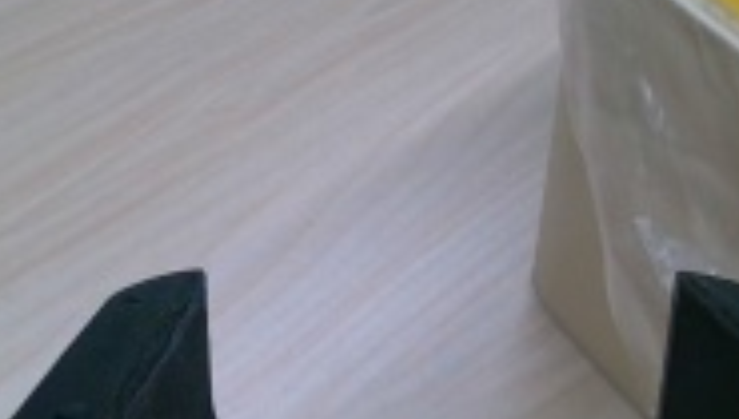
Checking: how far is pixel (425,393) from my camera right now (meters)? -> 0.275
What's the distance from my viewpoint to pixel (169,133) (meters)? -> 0.345
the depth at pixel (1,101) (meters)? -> 0.359
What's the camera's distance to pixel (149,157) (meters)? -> 0.338
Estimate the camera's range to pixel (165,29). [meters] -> 0.380
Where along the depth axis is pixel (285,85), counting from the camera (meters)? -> 0.359
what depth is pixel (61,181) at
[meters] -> 0.332
